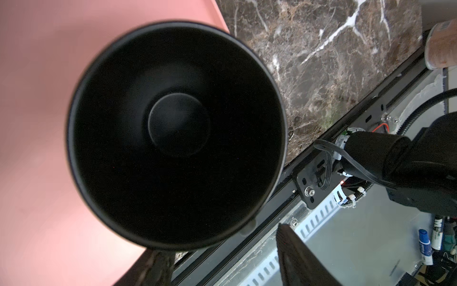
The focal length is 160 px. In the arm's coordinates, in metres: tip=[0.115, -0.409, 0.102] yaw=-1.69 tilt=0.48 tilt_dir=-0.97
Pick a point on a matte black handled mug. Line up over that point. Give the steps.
Matte black handled mug: pixel (178, 129)
Going straight down, the gripper lands at: (195, 180)
Gap right in the picture ≈ -0.017 m
Gap up in the picture ≈ 0.054 m
Picture right, in the arm's axes = (cos(yaw), sin(yaw)) = (cos(-1.69), sin(-1.69)) = (-0.119, -0.993)
Picture up, in the arm's axes = (-sin(yaw), cos(yaw)) = (0.993, -0.119)
Move = gap right × picture right + gap up × picture up = -0.017 × (-0.119, -0.993) + 0.054 × (0.993, -0.119) = (0.056, 0.010) m
New position = tip + move = (0.115, -0.409) + (0.056, 0.010) = (0.171, -0.399) m
Length of the move = √(0.056² + 0.010²) = 0.057 m
Lined up to begin with (within 0.02 m)? 0.057 ≥ 0.02, so no
